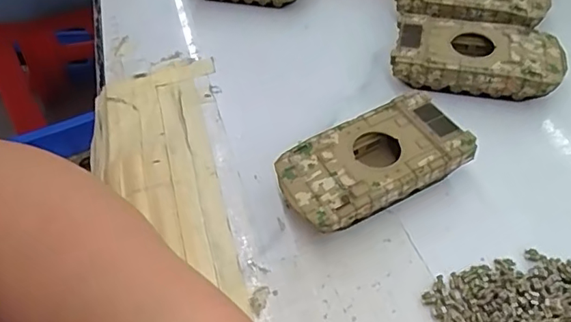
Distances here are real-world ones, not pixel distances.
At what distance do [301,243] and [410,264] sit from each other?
54 mm

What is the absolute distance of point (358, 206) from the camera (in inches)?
10.12

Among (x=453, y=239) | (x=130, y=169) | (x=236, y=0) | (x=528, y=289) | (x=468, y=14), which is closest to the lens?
(x=528, y=289)

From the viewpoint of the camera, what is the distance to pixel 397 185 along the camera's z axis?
10.35 inches

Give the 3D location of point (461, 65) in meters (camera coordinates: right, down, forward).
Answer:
(0.103, -0.056, 0.312)

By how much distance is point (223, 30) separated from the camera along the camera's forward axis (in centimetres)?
40.0

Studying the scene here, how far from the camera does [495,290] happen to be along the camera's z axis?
24.3cm

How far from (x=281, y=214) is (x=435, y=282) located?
0.273 feet

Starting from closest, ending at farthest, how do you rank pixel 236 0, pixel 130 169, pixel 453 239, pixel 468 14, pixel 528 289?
pixel 528 289 → pixel 453 239 → pixel 130 169 → pixel 468 14 → pixel 236 0

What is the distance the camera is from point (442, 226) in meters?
0.272

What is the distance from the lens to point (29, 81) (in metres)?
1.458

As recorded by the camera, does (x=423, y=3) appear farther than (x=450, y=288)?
Yes

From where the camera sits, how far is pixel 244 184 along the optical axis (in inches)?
11.76

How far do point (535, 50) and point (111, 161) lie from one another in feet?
0.861

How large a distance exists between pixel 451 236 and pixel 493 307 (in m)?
0.041

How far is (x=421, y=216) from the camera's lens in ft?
0.908

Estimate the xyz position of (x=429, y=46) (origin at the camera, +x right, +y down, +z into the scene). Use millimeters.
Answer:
(87, -70, 322)

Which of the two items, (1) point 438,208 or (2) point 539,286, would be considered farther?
(1) point 438,208

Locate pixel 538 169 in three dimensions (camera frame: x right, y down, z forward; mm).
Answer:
(136, 4, 290)

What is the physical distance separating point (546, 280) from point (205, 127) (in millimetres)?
200

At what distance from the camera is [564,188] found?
0.283m

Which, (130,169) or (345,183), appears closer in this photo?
(345,183)

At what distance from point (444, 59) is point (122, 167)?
201 mm
